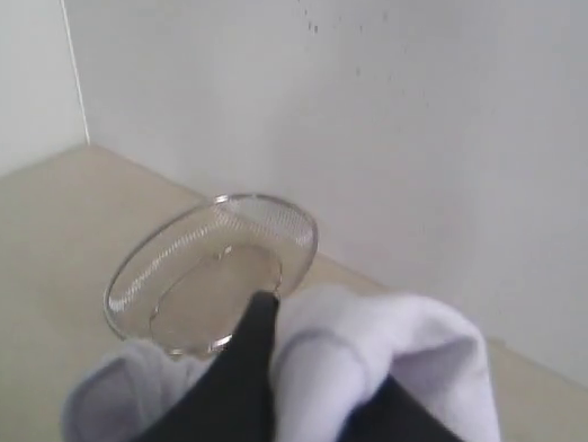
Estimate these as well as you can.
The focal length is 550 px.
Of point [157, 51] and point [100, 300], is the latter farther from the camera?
no
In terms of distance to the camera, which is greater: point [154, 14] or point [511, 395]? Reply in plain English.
Out of point [154, 14] and point [511, 395], the one further from the camera is point [154, 14].
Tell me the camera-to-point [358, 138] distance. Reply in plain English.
Point [358, 138] appears at a camera distance of 26.8 inches.
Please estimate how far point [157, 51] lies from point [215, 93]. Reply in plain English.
As the crow flies, point [157, 51] to point [215, 93] is 5.2 inches.
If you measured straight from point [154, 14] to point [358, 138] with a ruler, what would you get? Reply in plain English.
In the real scene, point [154, 14] and point [358, 138] are separated by 15.1 inches, point to point.
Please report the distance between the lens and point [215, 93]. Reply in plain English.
Point [215, 93] lies at roughly 32.1 inches from the camera.
